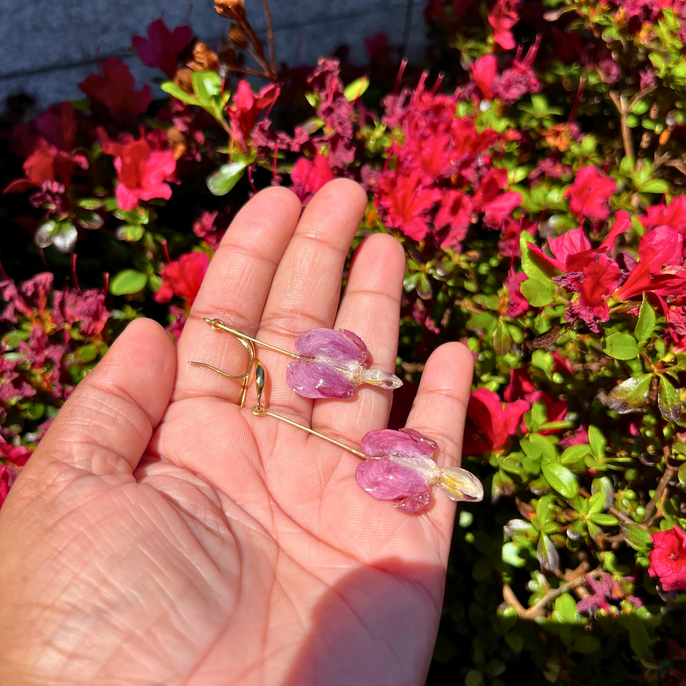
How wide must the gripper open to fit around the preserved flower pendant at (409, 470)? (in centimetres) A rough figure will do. About 2 cm.
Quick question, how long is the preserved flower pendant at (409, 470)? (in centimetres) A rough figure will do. My estimate is 3 cm.
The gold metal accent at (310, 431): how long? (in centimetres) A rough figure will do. Around 3 cm, longest side.
